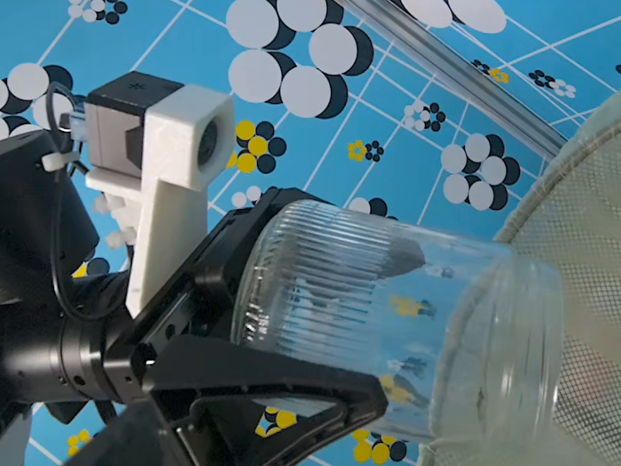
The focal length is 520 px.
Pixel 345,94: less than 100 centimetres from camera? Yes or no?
yes
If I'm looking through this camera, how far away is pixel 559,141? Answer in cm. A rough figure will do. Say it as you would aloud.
eighty-three centimetres
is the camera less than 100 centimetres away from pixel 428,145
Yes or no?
yes
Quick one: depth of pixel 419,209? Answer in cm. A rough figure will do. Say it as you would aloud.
eighty-five centimetres
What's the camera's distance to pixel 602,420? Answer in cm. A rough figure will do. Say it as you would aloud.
thirty-five centimetres
